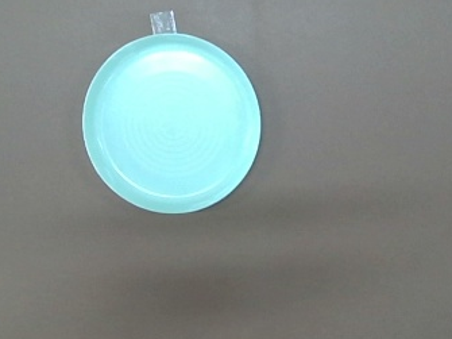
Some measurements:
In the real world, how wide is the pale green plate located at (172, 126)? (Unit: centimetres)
18.8
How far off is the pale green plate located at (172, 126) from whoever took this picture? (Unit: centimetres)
55.5
